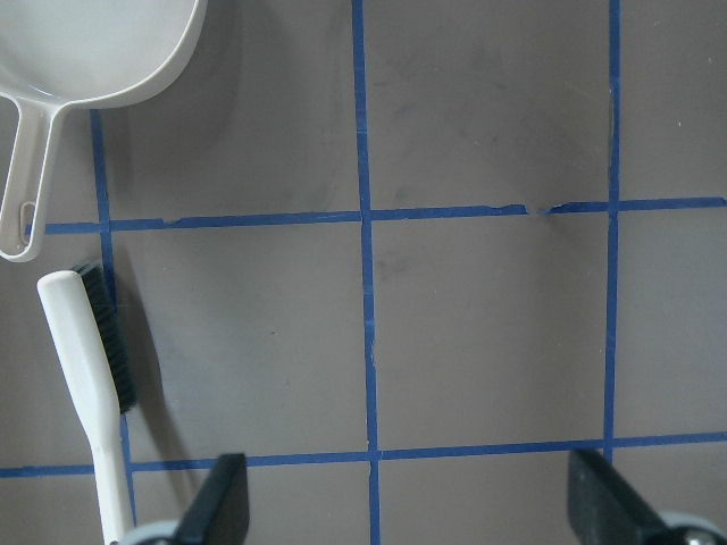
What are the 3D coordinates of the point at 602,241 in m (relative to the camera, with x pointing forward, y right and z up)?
(0.507, 0.224, 0.027)

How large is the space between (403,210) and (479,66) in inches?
5.87

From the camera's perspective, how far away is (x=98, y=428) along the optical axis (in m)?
0.456

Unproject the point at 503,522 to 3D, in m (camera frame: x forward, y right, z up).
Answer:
(0.538, 0.137, -0.261)

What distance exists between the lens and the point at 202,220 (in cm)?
49.4

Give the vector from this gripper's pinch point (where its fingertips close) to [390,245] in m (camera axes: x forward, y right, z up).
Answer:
(0.342, 0.008, 0.082)

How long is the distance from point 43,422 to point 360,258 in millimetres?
351

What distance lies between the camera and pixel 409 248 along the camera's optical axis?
0.502 m

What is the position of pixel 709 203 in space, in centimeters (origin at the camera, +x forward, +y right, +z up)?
(50.5, 32.7, 6.3)

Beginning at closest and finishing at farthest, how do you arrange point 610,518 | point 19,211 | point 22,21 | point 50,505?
point 610,518, point 19,211, point 22,21, point 50,505

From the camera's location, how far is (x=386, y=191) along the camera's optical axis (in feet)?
1.624

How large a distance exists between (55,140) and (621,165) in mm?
497

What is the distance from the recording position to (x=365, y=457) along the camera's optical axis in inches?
20.70

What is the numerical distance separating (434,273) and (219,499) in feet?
1.317

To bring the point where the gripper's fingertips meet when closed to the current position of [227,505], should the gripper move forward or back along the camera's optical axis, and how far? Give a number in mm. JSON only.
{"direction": "back", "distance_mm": 36}

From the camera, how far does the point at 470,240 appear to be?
0.503 m

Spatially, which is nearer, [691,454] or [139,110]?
[139,110]

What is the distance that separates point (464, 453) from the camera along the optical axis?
0.528m

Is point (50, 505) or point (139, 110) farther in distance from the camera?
point (50, 505)

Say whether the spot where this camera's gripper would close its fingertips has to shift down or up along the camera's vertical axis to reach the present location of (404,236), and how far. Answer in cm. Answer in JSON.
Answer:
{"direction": "up", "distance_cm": 9.1}

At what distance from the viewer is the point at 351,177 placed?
493 millimetres

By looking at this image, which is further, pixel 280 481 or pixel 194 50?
pixel 280 481

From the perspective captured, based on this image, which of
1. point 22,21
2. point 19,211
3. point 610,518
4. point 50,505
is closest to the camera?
point 610,518

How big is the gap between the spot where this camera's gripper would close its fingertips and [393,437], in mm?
381

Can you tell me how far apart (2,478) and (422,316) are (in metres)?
0.447

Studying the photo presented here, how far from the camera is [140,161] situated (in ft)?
1.595

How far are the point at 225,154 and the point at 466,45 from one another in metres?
0.243
